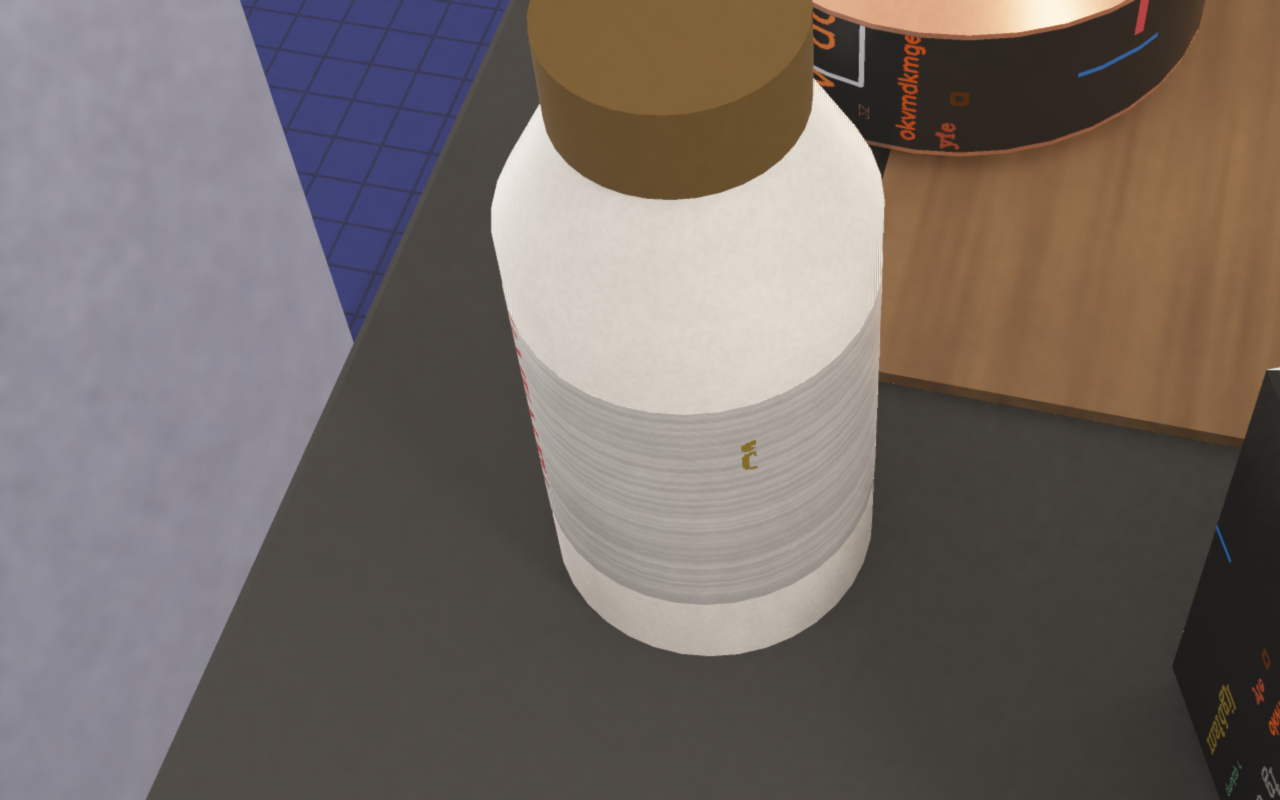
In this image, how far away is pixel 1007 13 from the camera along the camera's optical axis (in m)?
0.29

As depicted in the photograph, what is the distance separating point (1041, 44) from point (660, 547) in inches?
4.05

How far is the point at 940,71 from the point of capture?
0.30m

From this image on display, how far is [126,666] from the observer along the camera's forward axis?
1025mm

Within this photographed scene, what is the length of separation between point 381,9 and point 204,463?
1.594ft

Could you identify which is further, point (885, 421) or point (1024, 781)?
point (885, 421)

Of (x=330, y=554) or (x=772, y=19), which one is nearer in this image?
(x=772, y=19)

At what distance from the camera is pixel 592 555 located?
26.4 centimetres

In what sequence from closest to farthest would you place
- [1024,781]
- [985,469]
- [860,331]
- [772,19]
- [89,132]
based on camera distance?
[772,19]
[860,331]
[1024,781]
[985,469]
[89,132]

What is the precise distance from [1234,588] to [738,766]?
7.1 centimetres

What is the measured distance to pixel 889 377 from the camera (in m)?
0.30

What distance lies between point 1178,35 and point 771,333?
0.13 m

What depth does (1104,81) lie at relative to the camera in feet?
1.01

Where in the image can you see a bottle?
(696, 315)

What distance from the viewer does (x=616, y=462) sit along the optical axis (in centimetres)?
23.8

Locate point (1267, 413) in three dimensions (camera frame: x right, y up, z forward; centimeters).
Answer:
(6.7, -0.1, 21.0)

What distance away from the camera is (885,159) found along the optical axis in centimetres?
32.4

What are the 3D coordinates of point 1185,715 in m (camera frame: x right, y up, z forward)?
(0.074, -0.043, 0.264)
